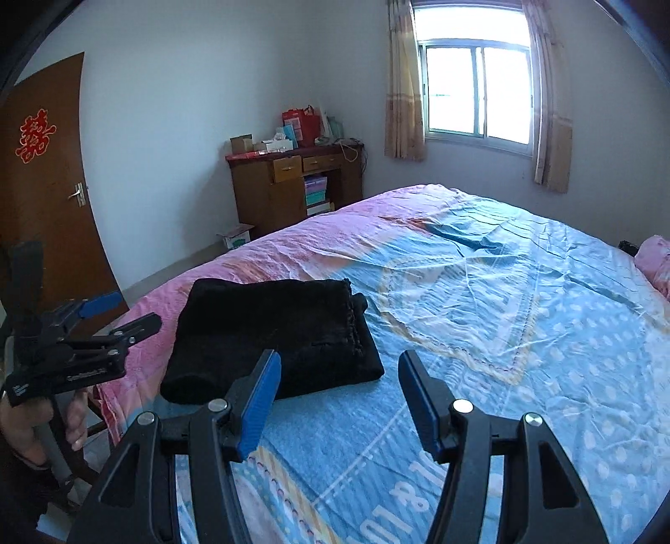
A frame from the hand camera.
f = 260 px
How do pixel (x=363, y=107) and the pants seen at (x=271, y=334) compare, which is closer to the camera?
the pants seen at (x=271, y=334)
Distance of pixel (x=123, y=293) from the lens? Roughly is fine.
146 cm
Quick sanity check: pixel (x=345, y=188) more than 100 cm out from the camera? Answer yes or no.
yes
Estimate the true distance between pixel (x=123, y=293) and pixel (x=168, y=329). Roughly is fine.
170 cm
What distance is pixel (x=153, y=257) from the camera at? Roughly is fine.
160 cm
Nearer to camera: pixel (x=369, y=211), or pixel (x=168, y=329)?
pixel (x=168, y=329)
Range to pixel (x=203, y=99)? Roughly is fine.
141 cm
